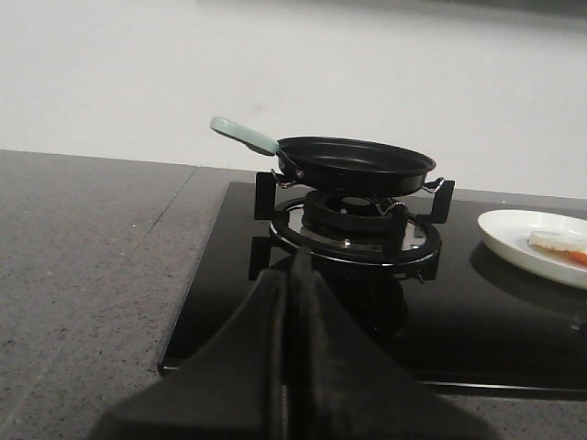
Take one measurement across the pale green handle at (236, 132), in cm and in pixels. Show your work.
Real size ≈ 5.9 cm
Edge pixels: (211, 120), (276, 151)
Size in the image = √((276 − 211)² + (151 − 120)²) = 72 px
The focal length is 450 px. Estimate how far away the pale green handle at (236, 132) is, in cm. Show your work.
Depth = focal length × real size / size in the image = 450 × 5.9 / 72 = 36.9 cm
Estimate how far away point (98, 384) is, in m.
0.241
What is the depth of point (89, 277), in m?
0.351
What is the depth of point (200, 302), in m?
0.323
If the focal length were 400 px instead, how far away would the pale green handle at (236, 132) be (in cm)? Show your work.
Depth = focal length × real size / size in the image = 400 × 5.9 / 72 = 32.8 cm
